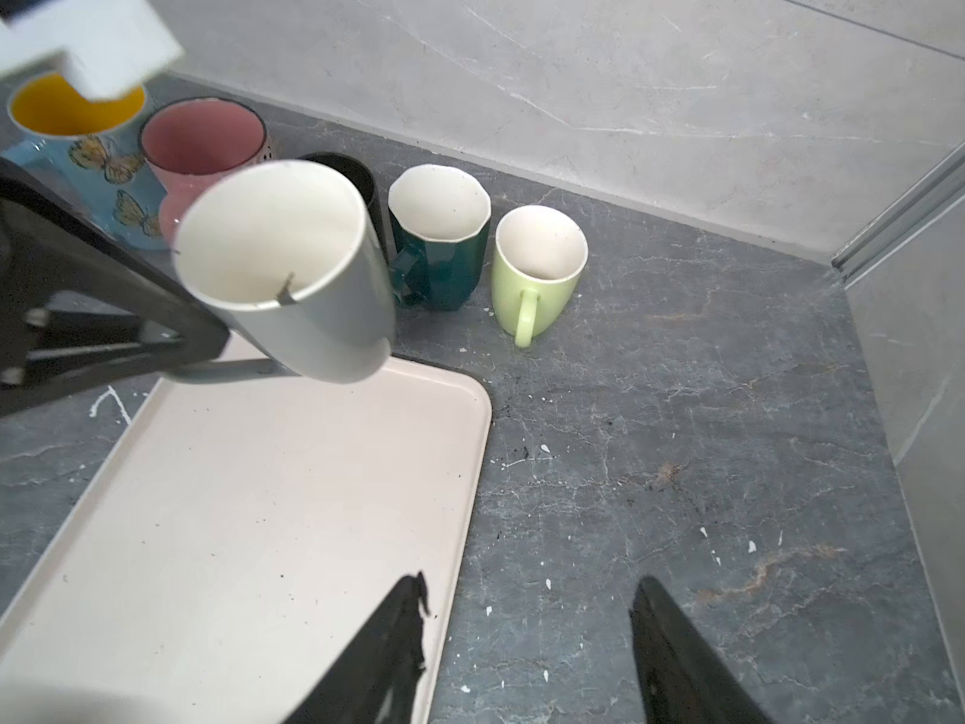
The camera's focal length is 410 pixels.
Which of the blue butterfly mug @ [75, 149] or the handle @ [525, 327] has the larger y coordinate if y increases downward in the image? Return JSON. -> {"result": "the handle"}
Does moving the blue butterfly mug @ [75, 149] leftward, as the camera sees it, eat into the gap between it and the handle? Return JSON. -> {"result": "no"}
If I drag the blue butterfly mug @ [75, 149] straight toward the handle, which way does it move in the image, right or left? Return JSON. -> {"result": "right"}
